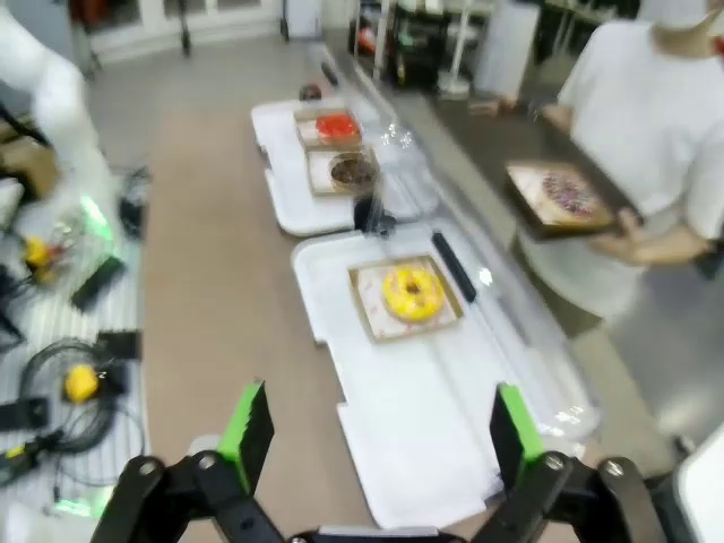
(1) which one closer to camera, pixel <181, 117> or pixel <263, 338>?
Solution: Going with pixel <263, 338>.
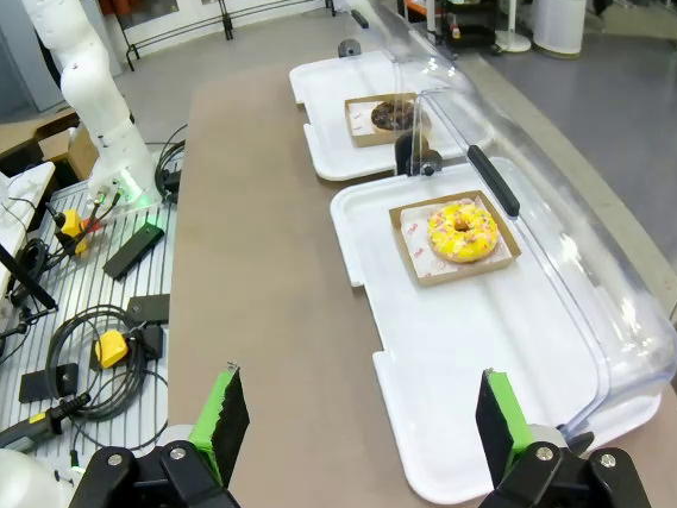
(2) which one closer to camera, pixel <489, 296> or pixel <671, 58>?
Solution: Going with pixel <489, 296>.
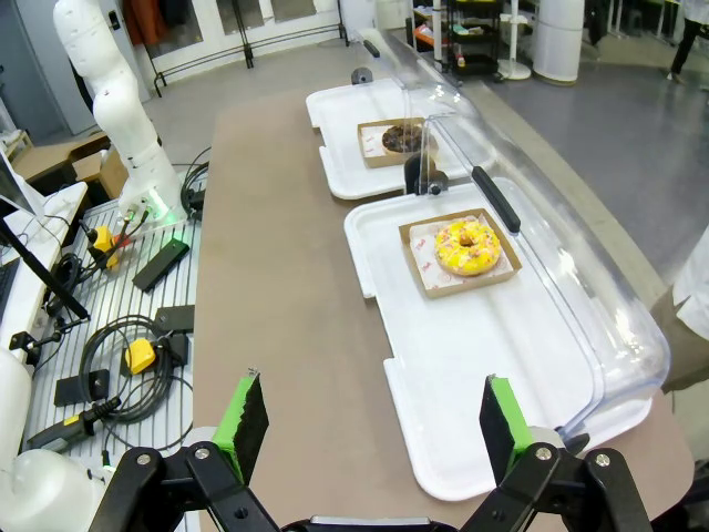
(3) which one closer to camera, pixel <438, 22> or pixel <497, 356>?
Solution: Going with pixel <497, 356>.
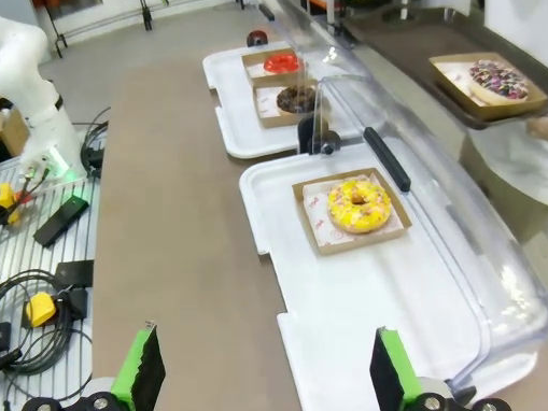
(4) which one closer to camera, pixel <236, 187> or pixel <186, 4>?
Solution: Going with pixel <236, 187>.
